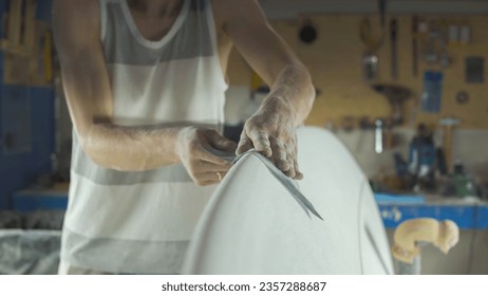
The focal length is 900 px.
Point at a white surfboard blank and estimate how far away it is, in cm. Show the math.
Position in the image: (285, 225)
Edge pixels: (194, 234), (376, 206)
Size in the image = √((376 − 194)² + (234 − 206)²) = 184 px
Actual size ≈ 43.0 cm
Distance = focal length × actual size / size in the image = 900 × 43.0 / 184 = 210.3 cm
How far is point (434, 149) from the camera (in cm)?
285.6
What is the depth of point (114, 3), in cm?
258.0
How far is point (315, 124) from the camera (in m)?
2.725
